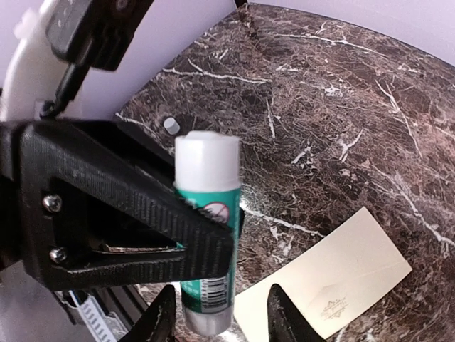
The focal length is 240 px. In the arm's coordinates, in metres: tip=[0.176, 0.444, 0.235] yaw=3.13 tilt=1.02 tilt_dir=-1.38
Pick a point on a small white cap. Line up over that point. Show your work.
Small white cap: pixel (204, 324)
Going straight down, the gripper lands at: (221, 295)
Gap right in the image ≈ -0.005 m
Gap up in the image ≈ -0.012 m
Image right, in the arm's axes = (cos(yaw), sin(yaw)) = (cos(3.13), sin(3.13)) = (-1.000, 0.012)
Image up, in the arm's axes = (-sin(yaw), cos(yaw)) = (-0.012, -1.000)
Move = gap right × image right + gap up × image up = -0.005 × (-1.000, 0.012) + (-0.012) × (-0.012, -1.000) = (0.005, 0.012) m
Target = tip + move = (0.176, 0.444) + (0.005, 0.012) = (0.181, 0.456) m
Length of the move = √(0.005² + 0.012²) = 0.013 m
Lined up to begin with (within 0.02 m)? 0.013 < 0.02, so yes
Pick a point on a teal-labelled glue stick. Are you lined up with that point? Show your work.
Teal-labelled glue stick: pixel (207, 156)
Going straight down, the gripper lands at: (221, 295)
Gap right in the image ≈ 0.011 m (as if seen from straight overhead; perspective puts the point's pixel left of the landing spot)
Gap up in the image ≈ 0.037 m
Image right, in the arm's axes = (cos(yaw), sin(yaw)) = (cos(3.13), sin(3.13)) = (-1.000, 0.012)
Image up, in the arm's axes = (-sin(yaw), cos(yaw)) = (-0.012, -1.000)
Move = gap right × image right + gap up × image up = 0.011 × (-1.000, 0.012) + 0.037 × (-0.012, -1.000) = (-0.011, -0.037) m
Target = tip + move = (0.176, 0.444) + (-0.011, -0.037) = (0.165, 0.407) m
Length of the move = √((-0.011)² + (-0.037)²) = 0.039 m
Lined up (within 0.02 m)? 0.039 ≥ 0.02, so no
